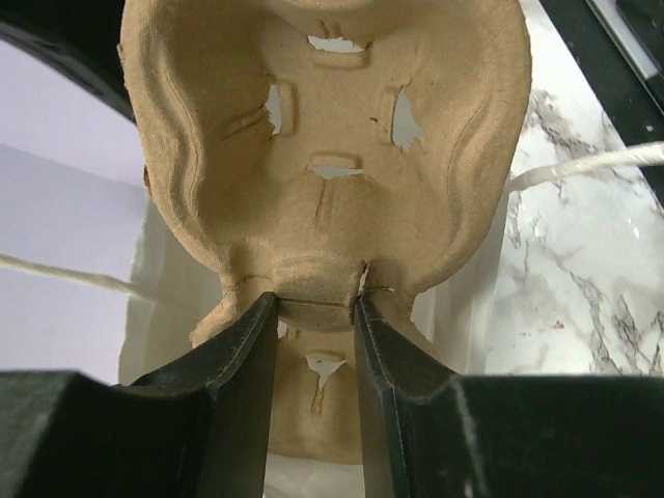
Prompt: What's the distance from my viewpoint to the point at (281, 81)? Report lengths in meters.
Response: 0.132 meters

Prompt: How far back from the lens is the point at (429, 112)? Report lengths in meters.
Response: 0.122 meters

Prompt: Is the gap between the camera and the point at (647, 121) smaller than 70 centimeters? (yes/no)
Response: yes

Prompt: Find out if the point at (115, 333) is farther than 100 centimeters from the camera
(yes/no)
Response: no

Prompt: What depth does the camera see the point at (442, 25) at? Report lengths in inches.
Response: 4.0 inches

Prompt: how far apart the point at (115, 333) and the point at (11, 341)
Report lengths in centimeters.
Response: 14.1 centimeters

